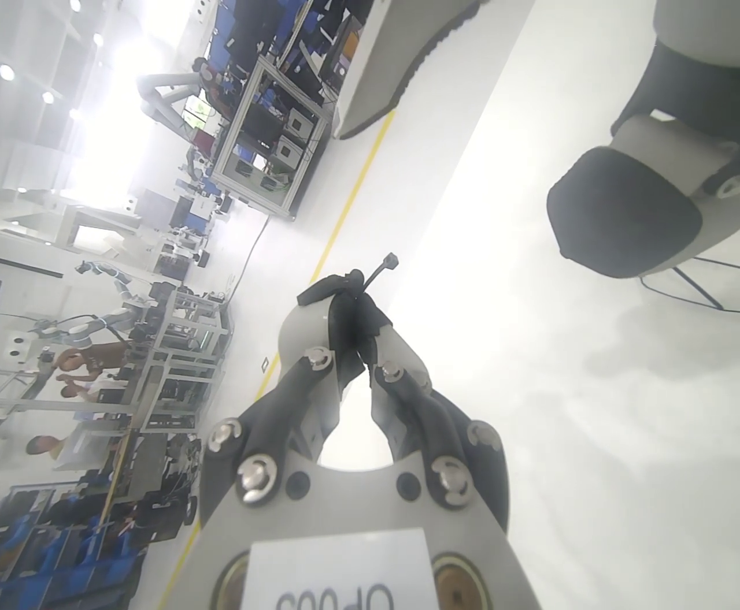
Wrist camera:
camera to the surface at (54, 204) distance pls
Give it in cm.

477.8cm

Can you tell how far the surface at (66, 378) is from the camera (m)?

3.334m

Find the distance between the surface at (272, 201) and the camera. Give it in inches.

116.0in

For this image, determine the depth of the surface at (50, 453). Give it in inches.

119.4in

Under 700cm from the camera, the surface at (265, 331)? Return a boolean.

True

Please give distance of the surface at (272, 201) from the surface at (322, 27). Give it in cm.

179.4cm

